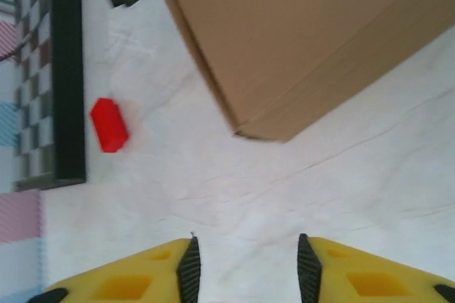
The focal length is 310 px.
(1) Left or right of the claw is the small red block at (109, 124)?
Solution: For the small red block at (109, 124), it's left.
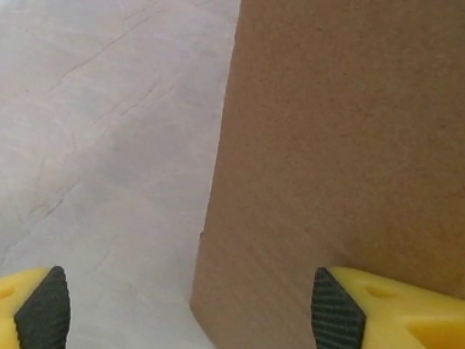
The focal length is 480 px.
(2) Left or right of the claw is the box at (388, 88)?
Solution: For the box at (388, 88), it's right.
